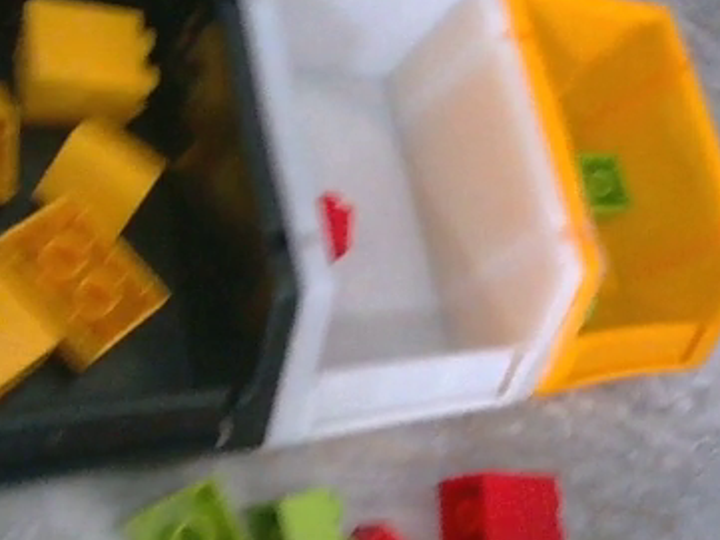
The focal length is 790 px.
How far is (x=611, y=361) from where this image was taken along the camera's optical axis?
0.35 metres

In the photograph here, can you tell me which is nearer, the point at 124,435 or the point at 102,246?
the point at 124,435

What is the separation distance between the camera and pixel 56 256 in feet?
0.83

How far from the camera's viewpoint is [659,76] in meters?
0.39

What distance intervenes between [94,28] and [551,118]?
178 millimetres

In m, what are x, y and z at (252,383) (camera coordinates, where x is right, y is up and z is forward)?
(-0.034, -0.036, 0.247)

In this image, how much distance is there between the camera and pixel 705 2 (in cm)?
58.1

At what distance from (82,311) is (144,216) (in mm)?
62

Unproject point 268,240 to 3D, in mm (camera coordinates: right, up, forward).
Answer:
(-28, 9, 237)

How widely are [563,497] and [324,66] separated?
0.748ft

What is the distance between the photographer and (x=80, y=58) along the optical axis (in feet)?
0.91

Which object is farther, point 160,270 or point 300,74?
point 300,74

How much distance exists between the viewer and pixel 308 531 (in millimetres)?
261

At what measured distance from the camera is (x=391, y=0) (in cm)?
32.8

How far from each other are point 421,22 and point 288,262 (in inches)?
6.29

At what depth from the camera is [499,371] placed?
0.31m

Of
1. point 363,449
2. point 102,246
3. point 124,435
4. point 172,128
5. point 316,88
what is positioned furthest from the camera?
point 316,88

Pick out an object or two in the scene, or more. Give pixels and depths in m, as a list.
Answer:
- black bin (60, 449): 0.228 m
